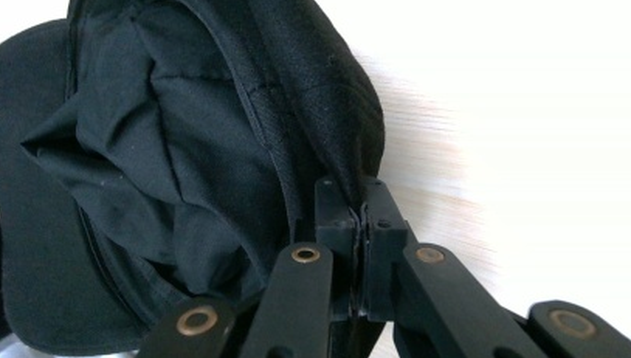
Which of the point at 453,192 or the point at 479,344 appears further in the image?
the point at 453,192

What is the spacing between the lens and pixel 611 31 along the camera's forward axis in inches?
5.53

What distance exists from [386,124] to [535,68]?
72 mm

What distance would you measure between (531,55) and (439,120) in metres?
0.048

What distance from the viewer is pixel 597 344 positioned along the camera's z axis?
0.051 metres

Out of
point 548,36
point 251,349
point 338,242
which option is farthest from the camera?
point 548,36

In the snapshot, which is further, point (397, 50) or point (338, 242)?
point (397, 50)

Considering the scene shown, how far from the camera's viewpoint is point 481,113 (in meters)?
0.163

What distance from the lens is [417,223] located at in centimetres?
18.1

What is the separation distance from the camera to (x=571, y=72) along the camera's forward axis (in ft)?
0.482

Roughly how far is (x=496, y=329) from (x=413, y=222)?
0.434 feet

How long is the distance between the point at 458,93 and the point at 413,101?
2.2 cm

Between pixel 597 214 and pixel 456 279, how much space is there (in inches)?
5.14

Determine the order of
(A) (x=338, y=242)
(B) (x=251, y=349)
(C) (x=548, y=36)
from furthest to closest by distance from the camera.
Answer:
(C) (x=548, y=36)
(A) (x=338, y=242)
(B) (x=251, y=349)

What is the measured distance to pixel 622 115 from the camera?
14.2cm

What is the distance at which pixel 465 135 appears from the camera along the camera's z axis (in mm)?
167

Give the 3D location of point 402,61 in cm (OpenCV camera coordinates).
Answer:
(4.5, -6.1, 17.4)

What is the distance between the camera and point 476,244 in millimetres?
171

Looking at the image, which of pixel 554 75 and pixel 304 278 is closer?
pixel 304 278

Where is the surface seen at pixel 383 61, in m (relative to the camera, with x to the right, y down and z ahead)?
(0.036, -0.062, 0.178)

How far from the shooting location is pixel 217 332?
54mm

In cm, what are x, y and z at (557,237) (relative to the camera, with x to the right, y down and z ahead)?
(11.4, 2.8, 15.7)
